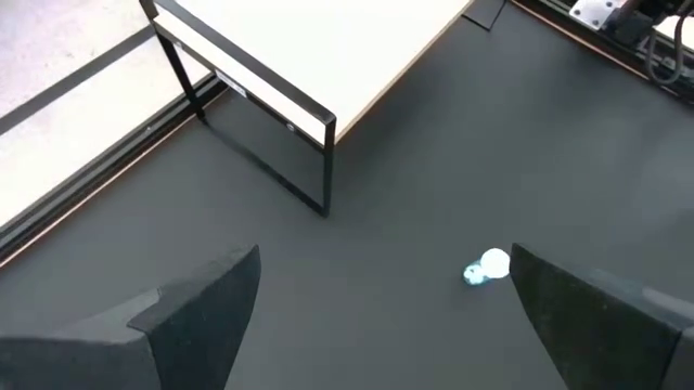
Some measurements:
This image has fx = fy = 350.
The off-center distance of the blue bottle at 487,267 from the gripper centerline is 11.7 centimeters to the right.
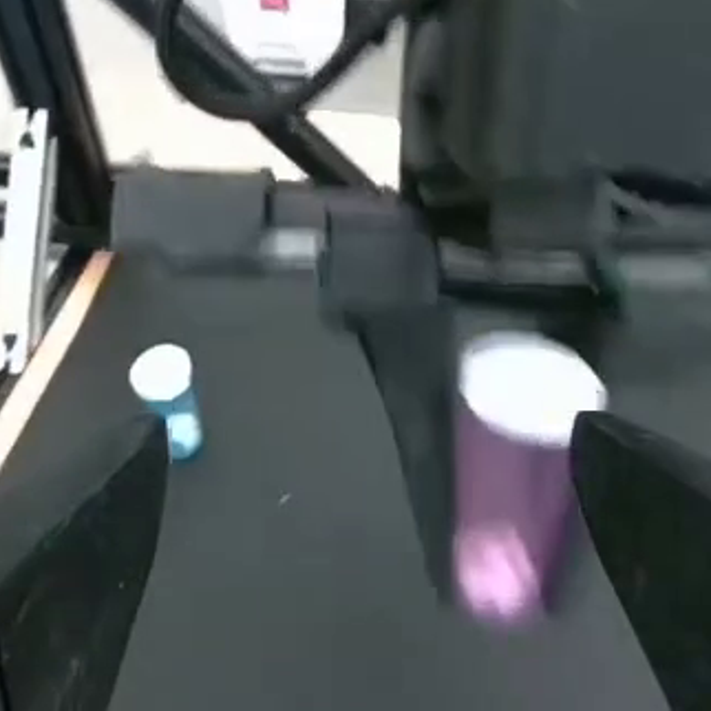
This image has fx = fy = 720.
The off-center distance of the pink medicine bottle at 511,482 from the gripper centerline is 3.4 centimeters to the right.
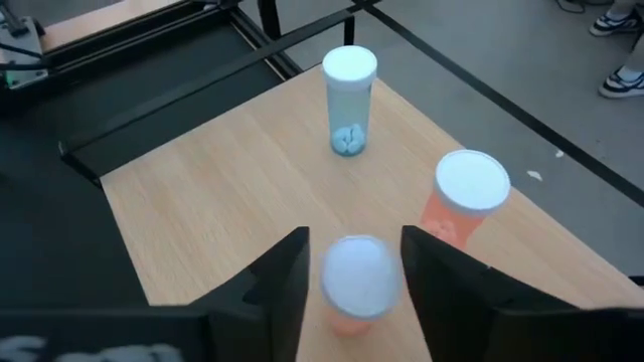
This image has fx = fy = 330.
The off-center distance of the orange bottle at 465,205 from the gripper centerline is 4.0 centimeters to the right.
